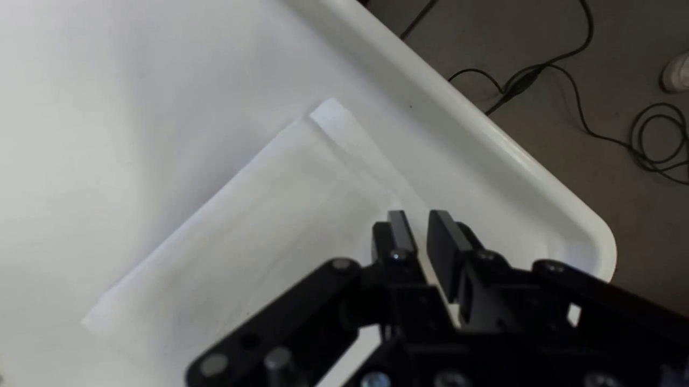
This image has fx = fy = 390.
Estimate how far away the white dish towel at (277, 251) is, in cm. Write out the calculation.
Real size ≈ 18.1 cm
Edge pixels: (139, 364), (389, 161)
Size in the image = sqrt((389 - 139)^2 + (364 - 161)^2) = 322 px
Depth = focal length * real size / size in the image = 390 * 18.1 / 322 = 21.9 cm
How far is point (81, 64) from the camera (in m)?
0.207
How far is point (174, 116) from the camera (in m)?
0.217
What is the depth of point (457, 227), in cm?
15.2
